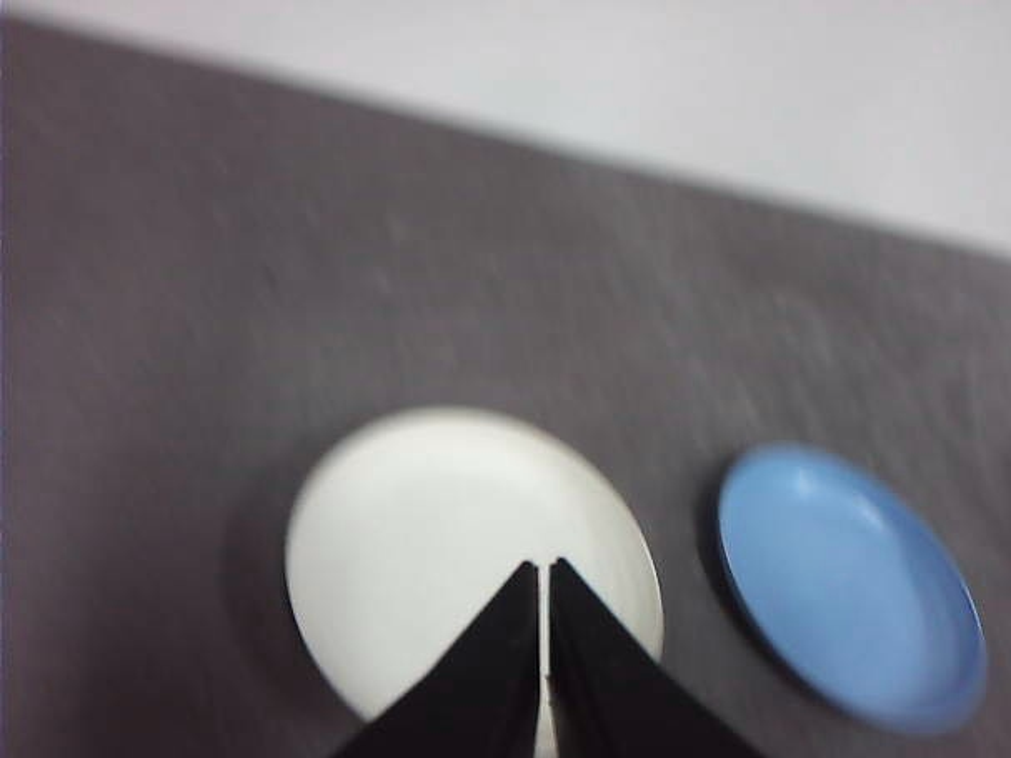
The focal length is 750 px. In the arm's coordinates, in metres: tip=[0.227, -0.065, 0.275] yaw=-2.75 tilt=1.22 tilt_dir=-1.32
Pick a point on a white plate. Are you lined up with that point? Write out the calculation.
White plate: at (423, 508)
Spot straight below the gripper: below the image
Offset right in the image ≈ 0.014 m
Offset up in the image ≈ 0.207 m
Image right, in the arm's axes = (cos(yaw), sin(yaw)) = (cos(-2.75), sin(-2.75)) = (-0.924, -0.382)
Image up, in the arm's axes = (-sin(yaw), cos(yaw)) = (0.382, -0.924)
Move = offset right × image right + offset up × image up = 0.014 × (-0.924, -0.382) + 0.207 × (0.382, -0.924) = (0.066, -0.197) m
New position = tip + move = (0.227, -0.065) + (0.066, -0.197) = (0.293, -0.262) m
Length of the move = √(0.066² + (-0.197)²) = 0.208 m
Lined up (within 0.02 m)? 0.208 ≥ 0.02, so no
